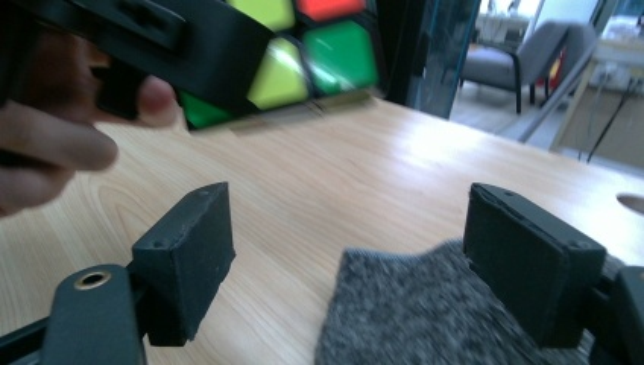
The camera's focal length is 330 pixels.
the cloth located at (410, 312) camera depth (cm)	15.2
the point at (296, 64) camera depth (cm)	9.2
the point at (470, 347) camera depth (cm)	12.6
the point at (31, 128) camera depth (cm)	12.4
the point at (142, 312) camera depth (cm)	6.4
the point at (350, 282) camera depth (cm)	19.0
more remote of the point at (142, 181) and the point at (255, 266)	point at (142, 181)
